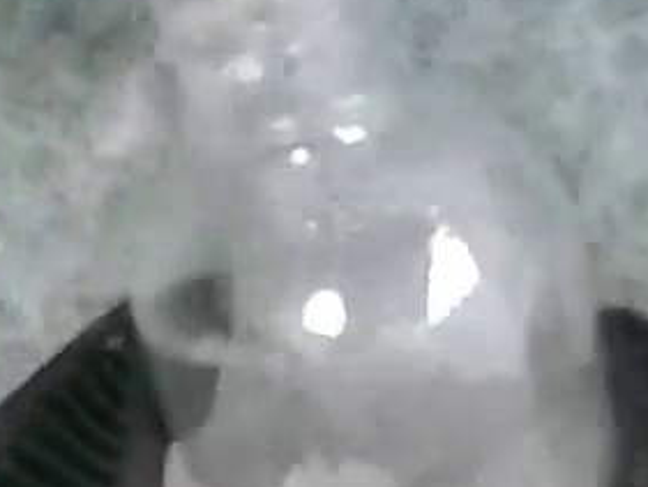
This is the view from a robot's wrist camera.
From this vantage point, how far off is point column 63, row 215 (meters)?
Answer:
0.116 meters or so.
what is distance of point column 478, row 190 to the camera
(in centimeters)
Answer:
The camera is 10.5 centimeters from point column 478, row 190.
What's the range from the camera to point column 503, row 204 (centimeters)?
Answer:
Estimated at 10.6 centimeters.
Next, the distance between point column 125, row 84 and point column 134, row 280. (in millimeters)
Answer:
Somewhere around 21 millimeters.
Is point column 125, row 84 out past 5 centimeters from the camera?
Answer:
Yes.
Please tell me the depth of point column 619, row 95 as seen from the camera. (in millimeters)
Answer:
108 millimeters or so.
